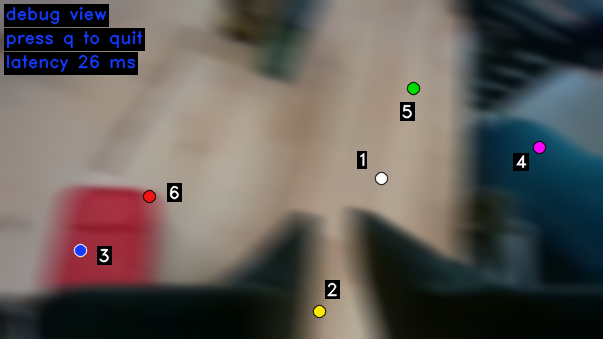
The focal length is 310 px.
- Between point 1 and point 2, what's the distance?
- 159 millimeters
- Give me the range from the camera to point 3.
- 166 millimeters
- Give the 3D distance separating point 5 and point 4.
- 271 millimeters
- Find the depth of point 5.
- 424 millimeters
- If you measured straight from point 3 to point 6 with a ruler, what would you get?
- 45 millimeters
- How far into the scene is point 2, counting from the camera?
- 274 millimeters
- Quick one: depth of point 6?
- 189 millimeters
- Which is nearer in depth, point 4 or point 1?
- point 1
